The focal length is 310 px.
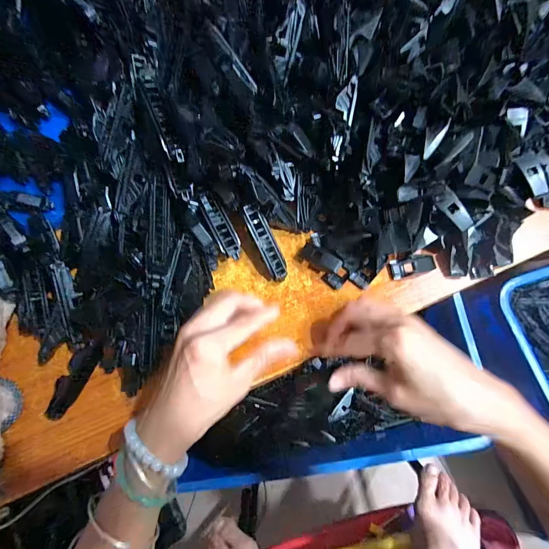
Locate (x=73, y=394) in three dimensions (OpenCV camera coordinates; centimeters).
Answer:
(-18.9, 11.3, 29.4)

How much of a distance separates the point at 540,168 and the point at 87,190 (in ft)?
1.38

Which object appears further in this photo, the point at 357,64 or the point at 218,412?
the point at 357,64

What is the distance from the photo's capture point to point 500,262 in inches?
11.51

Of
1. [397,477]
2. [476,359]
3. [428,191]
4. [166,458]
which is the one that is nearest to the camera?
[166,458]

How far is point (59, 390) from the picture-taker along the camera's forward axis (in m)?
0.29

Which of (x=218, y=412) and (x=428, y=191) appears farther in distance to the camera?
(x=428, y=191)

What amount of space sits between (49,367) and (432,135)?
41.2cm

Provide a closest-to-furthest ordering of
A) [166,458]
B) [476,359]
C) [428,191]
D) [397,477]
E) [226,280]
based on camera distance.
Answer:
[166,458] < [428,191] < [226,280] < [476,359] < [397,477]

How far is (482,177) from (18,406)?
0.48 meters

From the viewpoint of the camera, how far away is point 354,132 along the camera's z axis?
11.23 inches

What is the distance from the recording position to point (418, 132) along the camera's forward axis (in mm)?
268

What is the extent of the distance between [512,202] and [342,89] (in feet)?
0.64

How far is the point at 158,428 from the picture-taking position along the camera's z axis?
22.5 cm

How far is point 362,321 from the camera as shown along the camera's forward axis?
25.2 centimetres

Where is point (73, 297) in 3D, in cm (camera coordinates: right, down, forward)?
(-18.9, 2.1, 29.4)

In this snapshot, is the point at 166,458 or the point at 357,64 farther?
the point at 357,64

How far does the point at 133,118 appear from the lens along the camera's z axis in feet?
0.95

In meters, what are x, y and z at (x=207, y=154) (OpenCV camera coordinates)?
(-0.058, -0.105, 0.272)

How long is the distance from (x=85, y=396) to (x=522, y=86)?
0.50 m

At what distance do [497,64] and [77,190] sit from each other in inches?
15.69

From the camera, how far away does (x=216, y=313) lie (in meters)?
0.24

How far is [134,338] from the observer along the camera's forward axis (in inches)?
11.46
